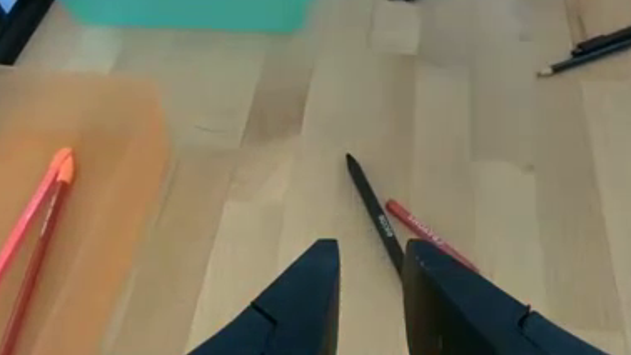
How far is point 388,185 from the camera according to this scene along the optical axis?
1.376 ft

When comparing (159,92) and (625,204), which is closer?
(625,204)

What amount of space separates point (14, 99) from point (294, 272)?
440mm

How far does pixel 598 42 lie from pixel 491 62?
99mm

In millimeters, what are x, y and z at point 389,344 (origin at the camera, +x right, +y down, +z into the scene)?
(48, 108, 350)

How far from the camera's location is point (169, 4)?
1.702 ft

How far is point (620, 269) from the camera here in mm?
369

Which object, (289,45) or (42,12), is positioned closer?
(289,45)

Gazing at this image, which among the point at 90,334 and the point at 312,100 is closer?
the point at 90,334

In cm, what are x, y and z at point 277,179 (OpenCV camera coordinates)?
(-3.0, 0.1, 42.9)

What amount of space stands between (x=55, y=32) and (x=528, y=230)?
482 millimetres

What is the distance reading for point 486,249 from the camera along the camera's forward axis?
0.38 meters

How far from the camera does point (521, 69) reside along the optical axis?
1.583ft

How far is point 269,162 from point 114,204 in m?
0.12

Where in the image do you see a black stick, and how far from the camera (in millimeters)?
(373,215), 399 millimeters

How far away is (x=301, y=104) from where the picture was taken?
18.61 inches

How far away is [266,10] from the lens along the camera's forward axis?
0.51 m

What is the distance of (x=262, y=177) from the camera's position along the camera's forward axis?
16.98 inches
